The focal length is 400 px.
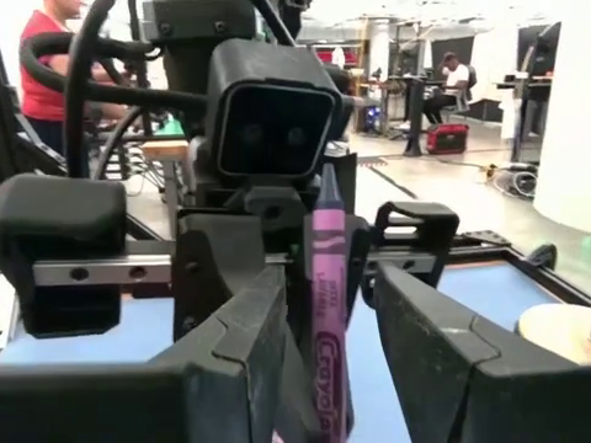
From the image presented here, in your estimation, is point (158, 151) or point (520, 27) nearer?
point (158, 151)

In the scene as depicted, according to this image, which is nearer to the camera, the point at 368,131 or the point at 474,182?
the point at 474,182

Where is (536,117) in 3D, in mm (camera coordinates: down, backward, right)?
(-1092, -4193, 2524)

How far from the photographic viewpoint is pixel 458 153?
16.516 feet

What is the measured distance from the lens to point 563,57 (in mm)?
334

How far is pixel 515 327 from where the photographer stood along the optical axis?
0.45 metres

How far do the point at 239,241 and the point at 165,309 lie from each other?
0.44 meters

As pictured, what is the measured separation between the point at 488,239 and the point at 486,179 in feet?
12.58

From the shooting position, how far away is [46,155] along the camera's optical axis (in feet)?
1.71

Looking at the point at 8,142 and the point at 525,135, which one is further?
the point at 525,135

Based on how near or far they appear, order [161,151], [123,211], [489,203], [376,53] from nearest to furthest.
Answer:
1. [123,211]
2. [161,151]
3. [489,203]
4. [376,53]

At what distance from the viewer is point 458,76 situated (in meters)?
4.89

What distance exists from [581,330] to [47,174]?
2.201 ft

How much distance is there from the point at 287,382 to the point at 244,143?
3.65 inches

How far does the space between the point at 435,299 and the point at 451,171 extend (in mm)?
4798

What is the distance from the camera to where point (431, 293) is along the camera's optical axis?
3.35 inches

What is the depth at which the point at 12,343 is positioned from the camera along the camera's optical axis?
0.48 metres

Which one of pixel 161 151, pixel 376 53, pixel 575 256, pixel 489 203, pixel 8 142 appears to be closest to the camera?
pixel 8 142

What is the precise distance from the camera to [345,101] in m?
0.16

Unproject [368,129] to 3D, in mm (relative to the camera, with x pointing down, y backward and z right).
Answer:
(-1236, -5405, 984)

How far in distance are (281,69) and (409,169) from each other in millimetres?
4734

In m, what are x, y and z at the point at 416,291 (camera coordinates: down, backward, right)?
(0.015, -0.086, 0.026)

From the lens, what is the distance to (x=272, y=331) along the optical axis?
8.0 centimetres
